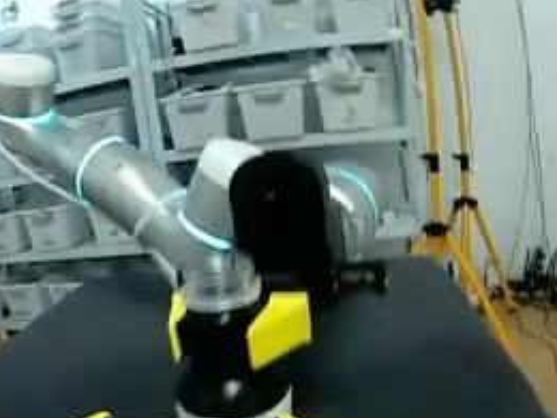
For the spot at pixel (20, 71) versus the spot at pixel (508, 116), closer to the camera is the spot at pixel (20, 71).
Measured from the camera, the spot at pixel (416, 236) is 2.16m away.
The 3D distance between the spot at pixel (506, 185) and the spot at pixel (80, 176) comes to 2.28m.
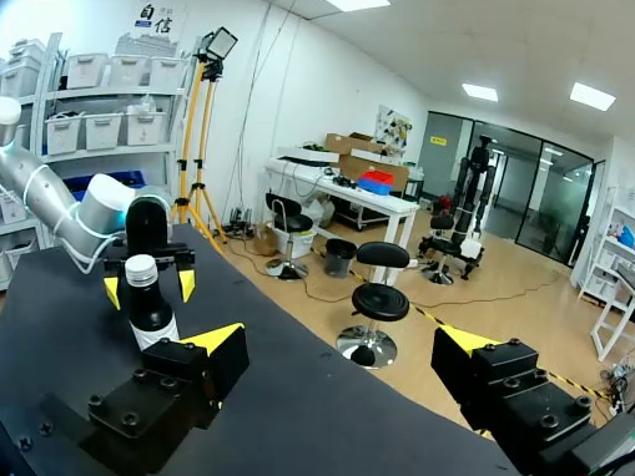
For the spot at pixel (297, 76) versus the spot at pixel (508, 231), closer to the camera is the spot at pixel (297, 76).
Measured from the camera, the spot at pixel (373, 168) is 2.92m away.
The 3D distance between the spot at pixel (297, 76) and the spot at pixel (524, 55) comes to 2.47m.
